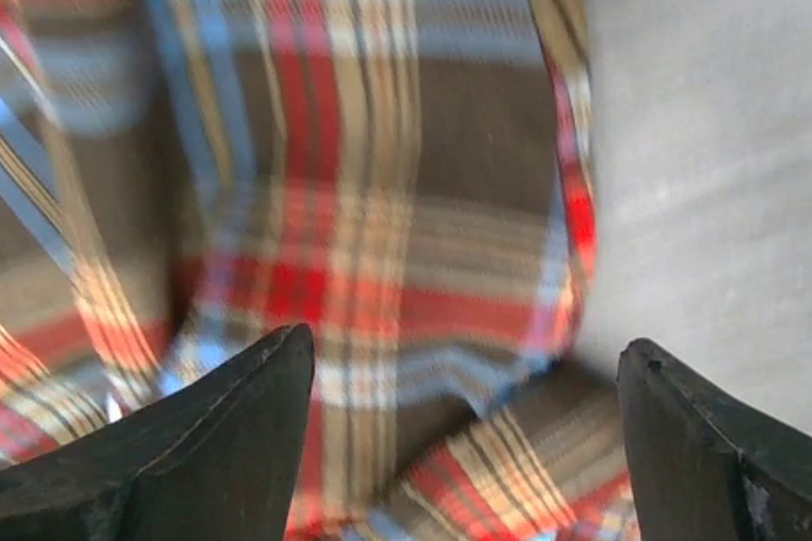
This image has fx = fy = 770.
Is the target, the shirt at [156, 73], left or right of where the fingers are?
Answer: Left
how far in front of the tool tip is the shirt, along the approach
Measure in centimeters.
Answer: 9.4 cm
